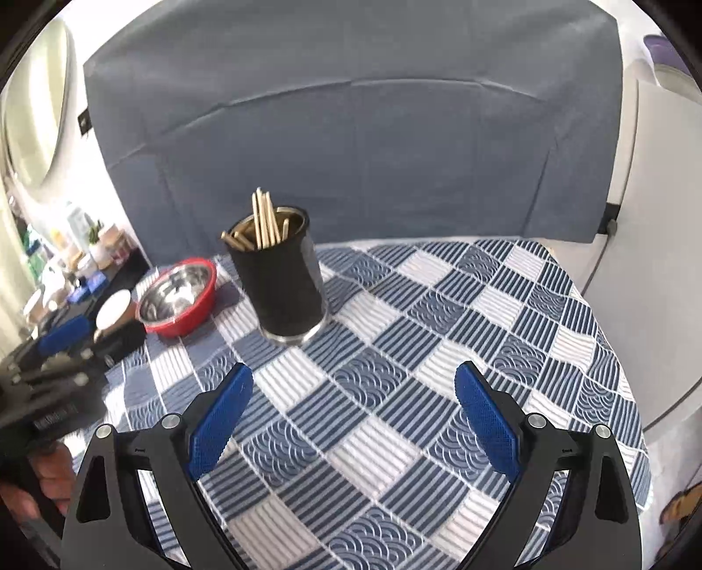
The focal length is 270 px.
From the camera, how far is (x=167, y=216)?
48.6 centimetres

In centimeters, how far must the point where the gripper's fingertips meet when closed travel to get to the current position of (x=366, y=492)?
19.2

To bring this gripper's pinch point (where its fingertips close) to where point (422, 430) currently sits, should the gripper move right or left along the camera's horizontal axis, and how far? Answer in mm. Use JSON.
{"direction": "right", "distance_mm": 79}

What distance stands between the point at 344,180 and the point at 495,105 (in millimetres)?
302

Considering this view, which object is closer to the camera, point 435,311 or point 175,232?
point 435,311

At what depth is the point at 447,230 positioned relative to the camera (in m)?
0.503

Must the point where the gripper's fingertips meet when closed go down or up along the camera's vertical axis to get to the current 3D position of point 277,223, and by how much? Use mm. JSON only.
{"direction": "up", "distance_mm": 128}

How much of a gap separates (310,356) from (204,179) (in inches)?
15.18

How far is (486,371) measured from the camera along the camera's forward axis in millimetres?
306

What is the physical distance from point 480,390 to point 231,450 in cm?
29.8

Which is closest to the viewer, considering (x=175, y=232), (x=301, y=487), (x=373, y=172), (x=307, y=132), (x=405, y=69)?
(x=301, y=487)

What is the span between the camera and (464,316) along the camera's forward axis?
14.79 inches

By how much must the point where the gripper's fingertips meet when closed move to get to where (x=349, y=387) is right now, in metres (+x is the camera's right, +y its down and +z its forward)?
(-0.002, 0.080, 0.187)

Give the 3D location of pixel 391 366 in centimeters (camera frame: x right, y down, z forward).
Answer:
(5.2, 9.5, 33.4)

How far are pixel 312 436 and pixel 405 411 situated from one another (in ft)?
0.363

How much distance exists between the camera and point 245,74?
30.2cm

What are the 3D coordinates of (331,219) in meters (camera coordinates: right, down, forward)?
(-0.035, -0.136, 0.497)

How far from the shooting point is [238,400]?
0.099 m

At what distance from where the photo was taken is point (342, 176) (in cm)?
43.5

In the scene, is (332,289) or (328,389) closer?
(328,389)

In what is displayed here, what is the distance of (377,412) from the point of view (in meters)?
0.289

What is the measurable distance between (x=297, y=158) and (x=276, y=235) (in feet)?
0.545

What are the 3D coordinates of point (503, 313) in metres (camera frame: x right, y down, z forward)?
(0.237, 0.033, 0.370)

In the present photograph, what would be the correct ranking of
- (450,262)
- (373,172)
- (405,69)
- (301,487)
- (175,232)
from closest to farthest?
(301,487) < (405,69) < (373,172) < (450,262) < (175,232)

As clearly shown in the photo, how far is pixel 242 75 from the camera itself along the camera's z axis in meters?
0.302

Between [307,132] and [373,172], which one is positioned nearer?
[307,132]

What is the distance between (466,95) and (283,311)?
1.422 feet
